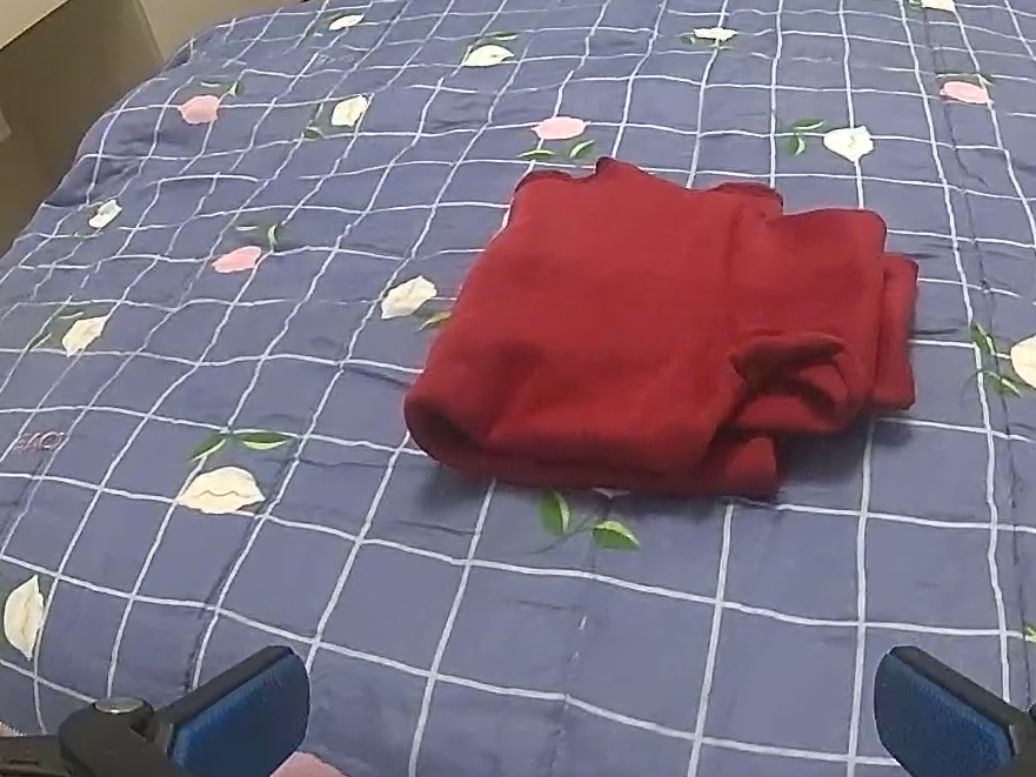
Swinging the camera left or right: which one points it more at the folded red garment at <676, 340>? right
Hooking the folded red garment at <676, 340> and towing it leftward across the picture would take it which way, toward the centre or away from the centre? toward the centre
